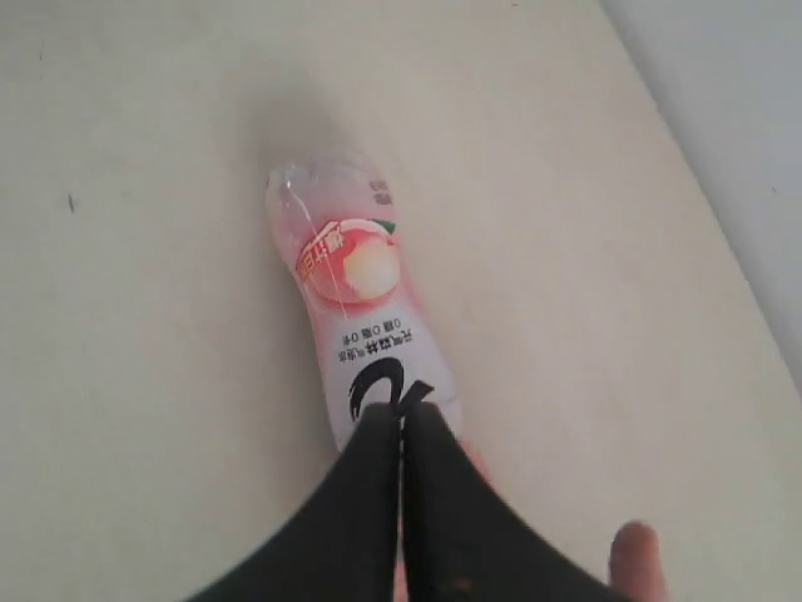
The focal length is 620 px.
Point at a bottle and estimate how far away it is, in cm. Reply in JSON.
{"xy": [330, 203], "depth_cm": 32.0}
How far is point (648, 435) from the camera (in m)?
0.401
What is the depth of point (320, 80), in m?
0.380
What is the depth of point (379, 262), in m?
0.315
